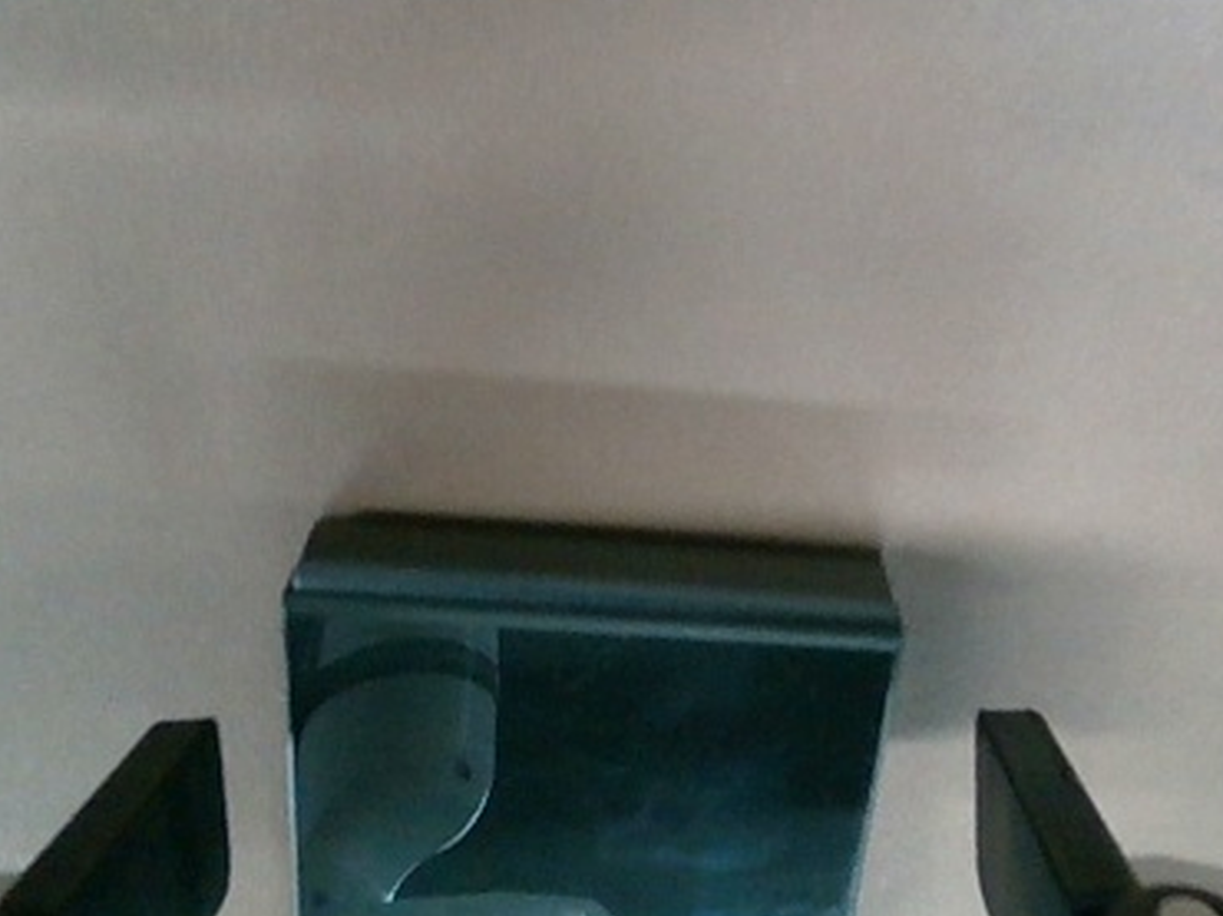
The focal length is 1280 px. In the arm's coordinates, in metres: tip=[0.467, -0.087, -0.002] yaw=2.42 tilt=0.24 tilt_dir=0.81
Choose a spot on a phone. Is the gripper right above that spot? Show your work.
Phone: pixel (586, 801)
Where the gripper would land: (601, 738)
Offset right in the image ≈ 0.000 m
Offset up in the image ≈ 0.004 m
Image right, in the arm's axes = (cos(yaw), sin(yaw)) = (cos(2.42), sin(2.42)) = (-0.751, 0.661)
Image up, in the arm's axes = (-sin(yaw), cos(yaw)) = (-0.661, -0.751)
Move = offset right · image right + offset up · image up = 0.000 · (-0.751, 0.661) + 0.004 · (-0.661, -0.751) = (-0.003, -0.003) m
New position = tip + move = (0.467, -0.087) + (-0.003, -0.003) = (0.464, -0.090) m
Length of the move = √((-0.003)² + (-0.003)²) = 0.004 m
Lined up (within 0.02 m)? 0.004 < 0.02, so yes
